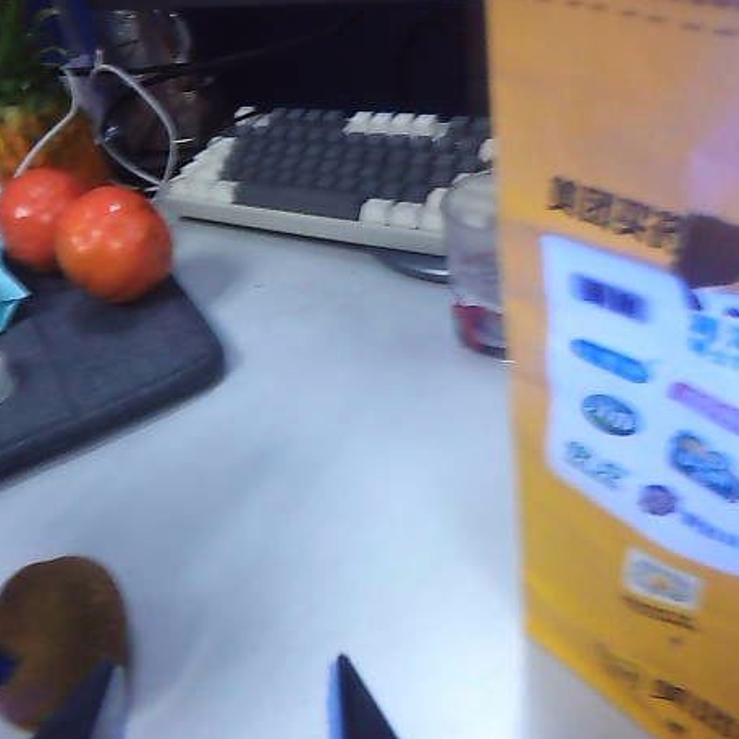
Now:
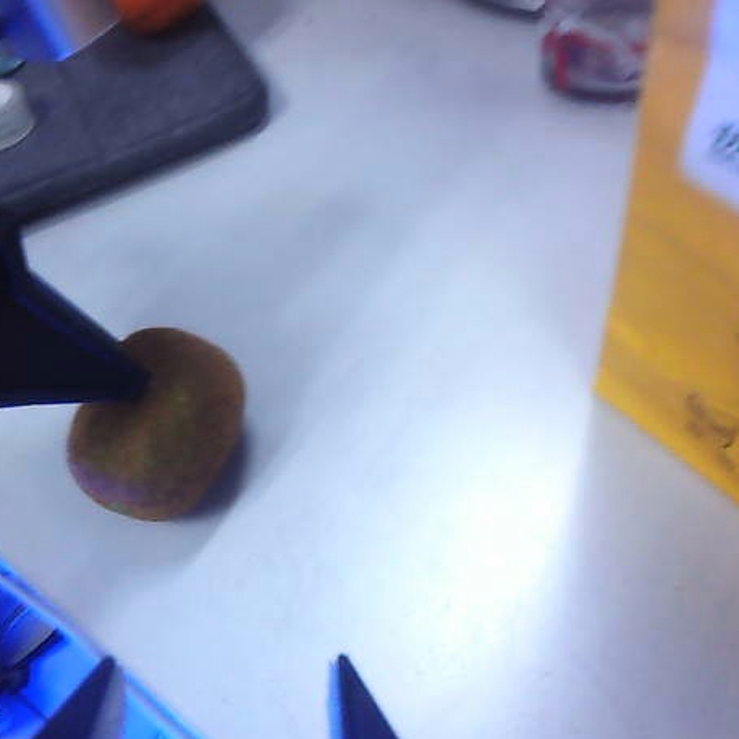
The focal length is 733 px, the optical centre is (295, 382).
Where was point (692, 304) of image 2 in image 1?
[581, 568]
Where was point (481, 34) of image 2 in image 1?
[404, 298]
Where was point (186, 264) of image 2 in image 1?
[151, 512]
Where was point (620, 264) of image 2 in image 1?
[520, 529]
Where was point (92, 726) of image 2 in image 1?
on the gripper
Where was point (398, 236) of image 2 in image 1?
[342, 482]
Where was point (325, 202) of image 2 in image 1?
[277, 450]
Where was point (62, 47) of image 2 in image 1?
moved
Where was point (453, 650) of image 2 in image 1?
out of view
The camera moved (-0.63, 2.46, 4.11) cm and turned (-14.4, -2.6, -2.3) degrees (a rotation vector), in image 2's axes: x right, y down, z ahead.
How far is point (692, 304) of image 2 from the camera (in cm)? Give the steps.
In image 1: (581, 568)
Lens distortion: small
Without the rotation = (581, 568) rotated by (14.4, 2.6, 2.3) degrees = (606, 393)
Disparity in y = 393 - 304 = 89 px
Pixels from centre = 393 - 382 = 11 px
Depth = (focal length * move down - pixels from centre * move ahead) / disparity = (733 * 2.46 - 11 * 4.11) / 89 = (1803.18 - 45.21) / 89 = 1757.97 / 89 = 19.8 cm
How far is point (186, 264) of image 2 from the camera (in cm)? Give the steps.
In image 1: (151, 512)
Lens distortion: small
Without the rotation = (151, 512) rotated by (14.4, 2.6, 2.3) degrees = (186, 321)
Disparity in y = 321 - 264 = 57 px
Pixels from centre = 321 - 382 = -61 px
Depth = (focal length * move down - pixels from centre * move ahead) / disparity = (733 * 2.46 - (-61) * 4.11) / 57 = (1803.18 - (-250.71)) / 57 = 2053.89 / 57 = 36.0 cm
